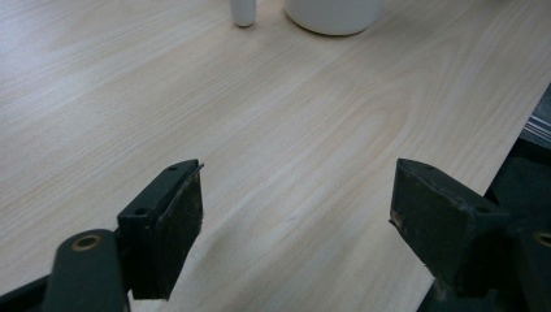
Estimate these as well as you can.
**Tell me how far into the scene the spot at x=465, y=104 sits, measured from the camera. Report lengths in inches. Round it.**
The distance between the lens and the spot at x=465, y=104 is 7 in.

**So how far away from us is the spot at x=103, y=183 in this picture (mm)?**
The spot at x=103, y=183 lies at roughly 130 mm from the camera.

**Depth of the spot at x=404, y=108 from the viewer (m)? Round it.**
The depth of the spot at x=404, y=108 is 0.16 m.

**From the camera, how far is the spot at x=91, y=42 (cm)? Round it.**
Along the camera's viewing axis, the spot at x=91, y=42 is 18 cm out.

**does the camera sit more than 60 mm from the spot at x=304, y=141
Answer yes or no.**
Yes.

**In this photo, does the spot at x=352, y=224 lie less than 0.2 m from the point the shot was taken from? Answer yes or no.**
Yes.

